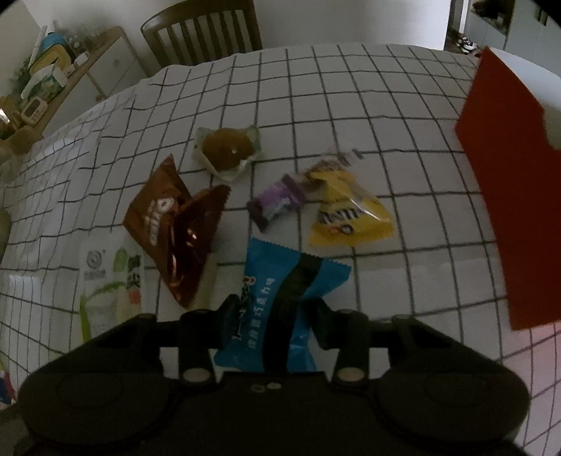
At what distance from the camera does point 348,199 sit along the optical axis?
15.3 centimetres

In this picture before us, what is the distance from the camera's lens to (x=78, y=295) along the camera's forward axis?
207 mm

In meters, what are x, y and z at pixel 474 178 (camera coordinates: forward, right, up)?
(0.184, 0.185, 0.056)

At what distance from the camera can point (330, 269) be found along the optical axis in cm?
11.5

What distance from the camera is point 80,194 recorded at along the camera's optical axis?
0.878 ft

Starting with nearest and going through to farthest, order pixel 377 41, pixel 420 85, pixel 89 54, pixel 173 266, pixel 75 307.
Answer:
pixel 173 266
pixel 75 307
pixel 420 85
pixel 89 54
pixel 377 41

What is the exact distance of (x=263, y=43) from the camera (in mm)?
803

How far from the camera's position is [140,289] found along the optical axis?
0.647ft

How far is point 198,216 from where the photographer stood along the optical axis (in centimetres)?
16.9

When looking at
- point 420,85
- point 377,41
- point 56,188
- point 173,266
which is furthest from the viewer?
point 377,41

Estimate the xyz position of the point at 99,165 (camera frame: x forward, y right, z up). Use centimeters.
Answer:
(28.1, -23.4, 9.7)

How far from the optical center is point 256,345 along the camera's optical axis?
4.67 inches

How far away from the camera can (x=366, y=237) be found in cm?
16.5

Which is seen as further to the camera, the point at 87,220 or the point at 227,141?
the point at 87,220

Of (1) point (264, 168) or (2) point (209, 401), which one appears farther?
(1) point (264, 168)

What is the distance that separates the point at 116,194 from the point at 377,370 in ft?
0.975

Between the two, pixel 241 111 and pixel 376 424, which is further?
pixel 241 111

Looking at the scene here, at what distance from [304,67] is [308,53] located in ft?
0.150

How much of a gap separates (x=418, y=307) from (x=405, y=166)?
12.1cm

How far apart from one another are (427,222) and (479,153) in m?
0.091

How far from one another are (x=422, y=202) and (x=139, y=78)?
108.6 centimetres

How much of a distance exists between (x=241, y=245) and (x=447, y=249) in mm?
159

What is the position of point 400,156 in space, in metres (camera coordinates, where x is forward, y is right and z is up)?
(0.206, 0.112, 0.073)
